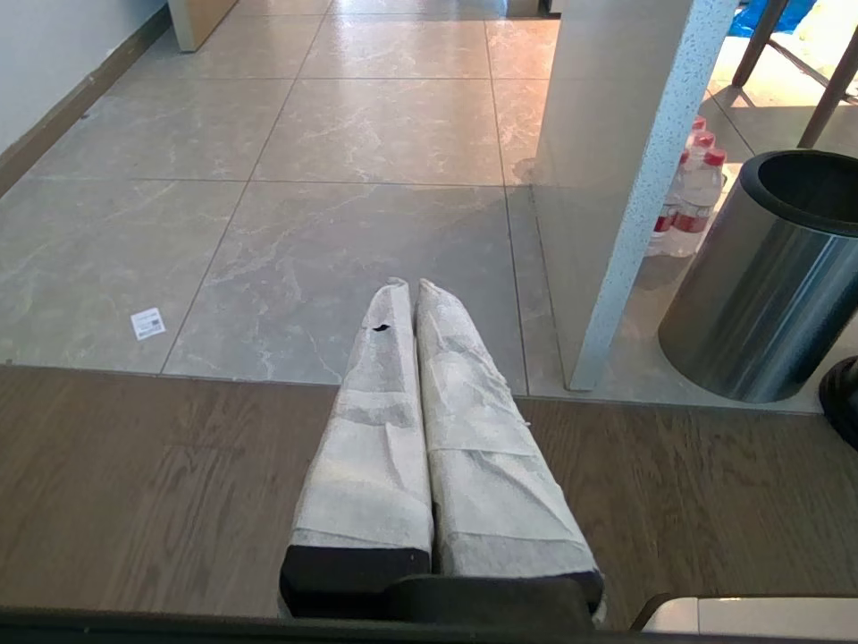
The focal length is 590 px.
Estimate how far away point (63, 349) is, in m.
1.035
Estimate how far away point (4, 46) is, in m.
1.410
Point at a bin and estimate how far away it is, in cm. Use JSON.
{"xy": [806, 260], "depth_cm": 72.9}
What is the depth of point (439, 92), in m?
1.710
